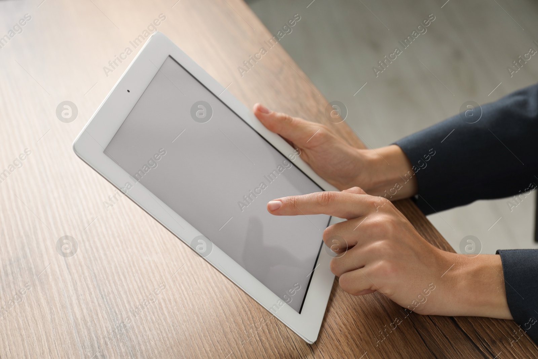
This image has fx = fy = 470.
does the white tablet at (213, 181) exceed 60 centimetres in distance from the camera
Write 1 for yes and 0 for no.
0
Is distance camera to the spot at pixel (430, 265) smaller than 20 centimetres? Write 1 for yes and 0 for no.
0
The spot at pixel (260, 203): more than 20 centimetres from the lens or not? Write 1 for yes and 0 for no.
1
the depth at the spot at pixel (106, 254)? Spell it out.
thirty-seven centimetres
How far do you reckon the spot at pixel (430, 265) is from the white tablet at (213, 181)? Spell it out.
eighteen centimetres
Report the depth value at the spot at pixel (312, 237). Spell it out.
thirty-eight centimetres
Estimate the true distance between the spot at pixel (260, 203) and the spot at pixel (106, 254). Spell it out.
thirteen centimetres
